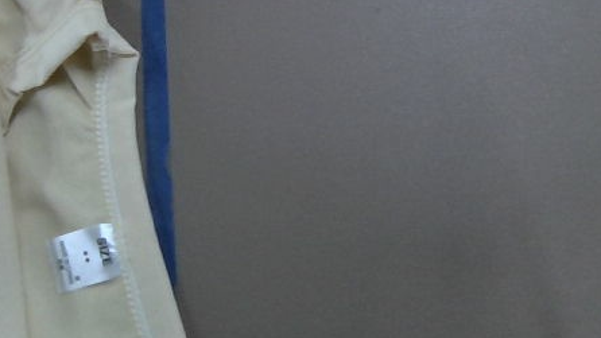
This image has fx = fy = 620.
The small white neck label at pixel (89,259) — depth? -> Roughly 23.0cm.
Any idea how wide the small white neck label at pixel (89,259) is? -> Roughly 2.3cm.
